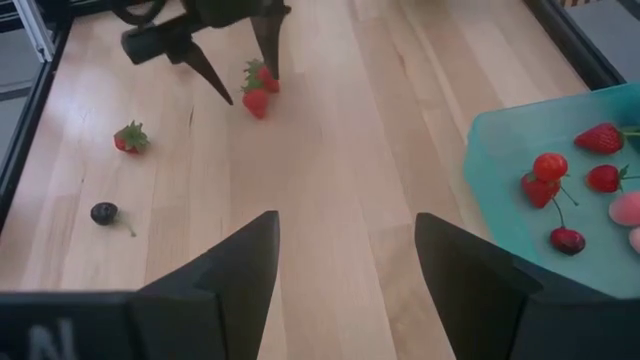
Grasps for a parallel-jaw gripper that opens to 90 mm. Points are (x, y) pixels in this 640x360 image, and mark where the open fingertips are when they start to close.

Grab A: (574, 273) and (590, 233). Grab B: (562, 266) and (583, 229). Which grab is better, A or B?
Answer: B

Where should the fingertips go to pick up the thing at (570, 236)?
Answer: [[554, 259], [572, 224]]

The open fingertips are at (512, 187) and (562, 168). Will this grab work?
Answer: Yes

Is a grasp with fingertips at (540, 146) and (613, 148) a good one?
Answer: No

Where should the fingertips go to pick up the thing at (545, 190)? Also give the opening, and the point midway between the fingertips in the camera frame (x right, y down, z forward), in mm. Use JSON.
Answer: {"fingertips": [[503, 178], [578, 180]], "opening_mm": 65, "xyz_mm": [211, 1, 307]}

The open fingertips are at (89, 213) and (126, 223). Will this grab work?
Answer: Yes

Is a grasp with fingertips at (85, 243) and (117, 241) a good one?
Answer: No

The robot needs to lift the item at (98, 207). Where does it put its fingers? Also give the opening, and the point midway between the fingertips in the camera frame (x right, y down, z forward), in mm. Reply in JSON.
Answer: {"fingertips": [[95, 234], [123, 198]], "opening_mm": 47, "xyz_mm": [-237, 43, 366]}

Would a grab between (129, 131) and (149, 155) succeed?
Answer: Yes

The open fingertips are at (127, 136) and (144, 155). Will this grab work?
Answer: Yes

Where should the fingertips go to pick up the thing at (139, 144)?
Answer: [[110, 158], [161, 130]]

